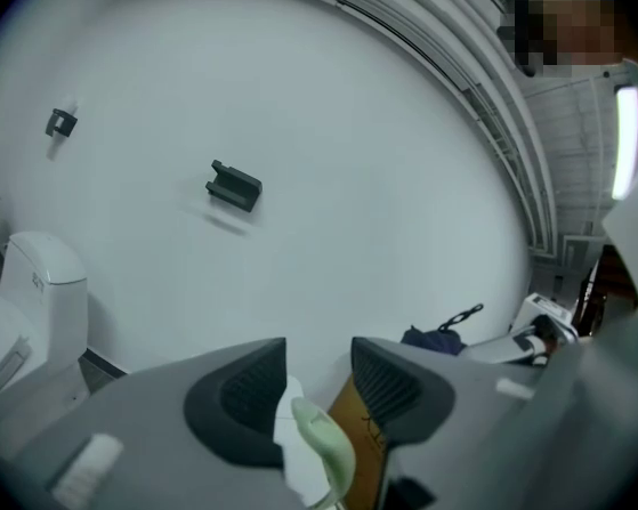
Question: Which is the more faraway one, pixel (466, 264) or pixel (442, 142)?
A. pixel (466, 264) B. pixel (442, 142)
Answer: A.

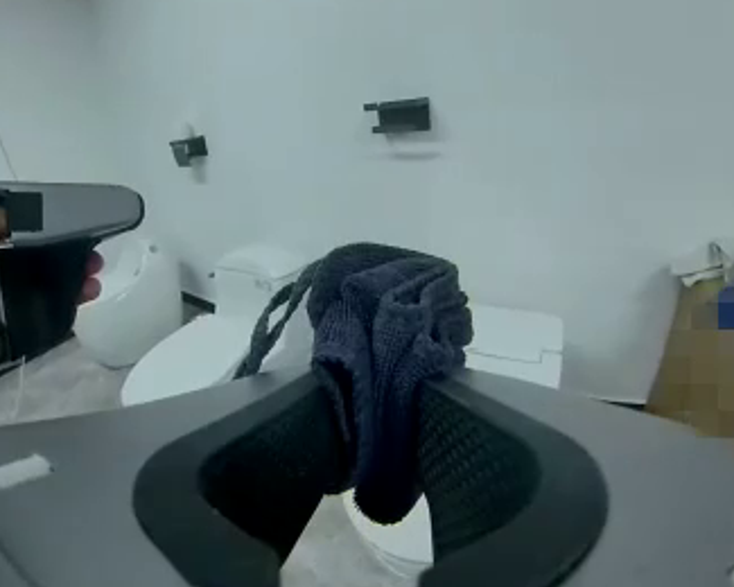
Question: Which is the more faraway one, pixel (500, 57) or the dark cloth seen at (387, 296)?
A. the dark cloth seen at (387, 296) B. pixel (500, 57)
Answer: B.

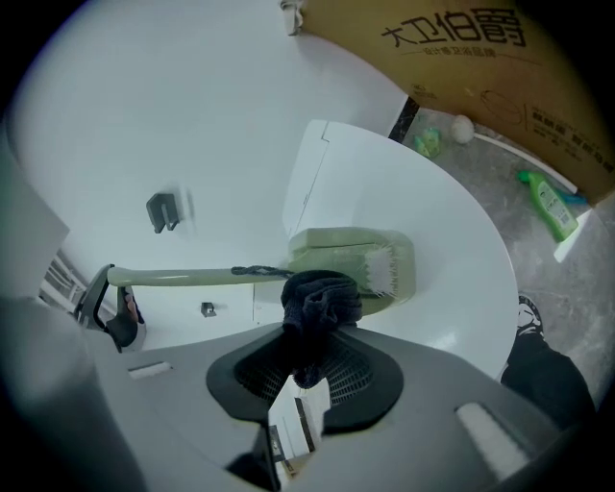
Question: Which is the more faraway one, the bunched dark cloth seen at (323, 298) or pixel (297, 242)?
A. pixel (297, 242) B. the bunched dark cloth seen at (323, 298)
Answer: A.

